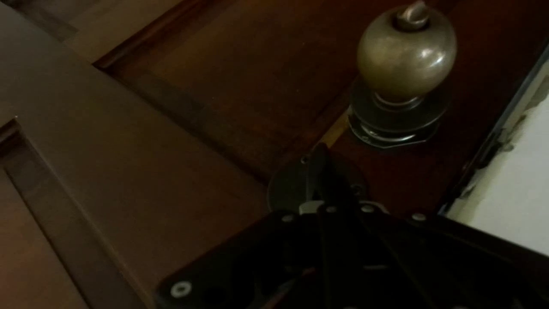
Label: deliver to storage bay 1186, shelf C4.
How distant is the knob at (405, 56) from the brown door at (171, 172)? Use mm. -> Approximately 178 millimeters
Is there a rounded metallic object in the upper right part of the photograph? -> Yes, a rounded metallic object is visible in the upper right part of the photograph.
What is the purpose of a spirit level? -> A spirit level is used to check whether a surface is perfectly horizontal or vertical.
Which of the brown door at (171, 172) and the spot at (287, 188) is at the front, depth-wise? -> The spot at (287, 188)
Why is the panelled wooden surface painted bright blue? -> The panelled wooden surface is not bright blue; it is brown.
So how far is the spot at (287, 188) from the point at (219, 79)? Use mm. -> Approximately 170 millimeters
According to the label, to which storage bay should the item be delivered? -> Storage bay 1186.
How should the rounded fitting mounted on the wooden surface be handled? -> It should be gripped firmly but gently around its widest part and turned slowly, without forcing it.
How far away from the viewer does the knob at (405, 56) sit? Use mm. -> Approximately 164 millimeters
